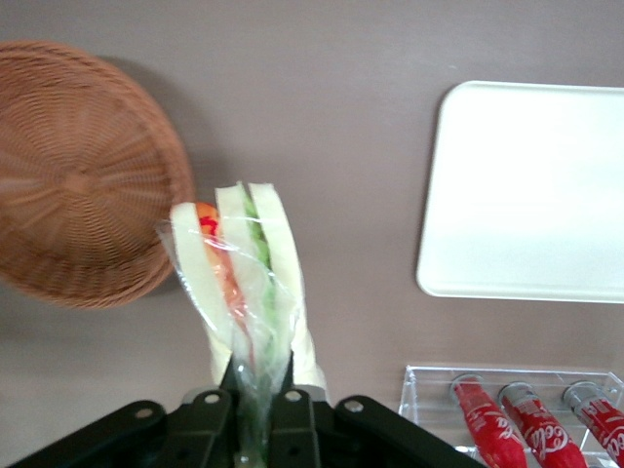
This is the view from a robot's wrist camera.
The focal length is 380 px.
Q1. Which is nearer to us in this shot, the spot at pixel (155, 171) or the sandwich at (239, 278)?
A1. The sandwich at (239, 278)

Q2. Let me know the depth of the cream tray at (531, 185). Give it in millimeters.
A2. 458 mm

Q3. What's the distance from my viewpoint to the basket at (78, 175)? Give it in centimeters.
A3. 45 cm

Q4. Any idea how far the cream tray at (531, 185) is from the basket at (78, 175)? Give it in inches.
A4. 21 in

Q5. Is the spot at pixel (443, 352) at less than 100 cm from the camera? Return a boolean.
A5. True

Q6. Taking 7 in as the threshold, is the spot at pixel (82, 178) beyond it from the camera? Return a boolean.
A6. True

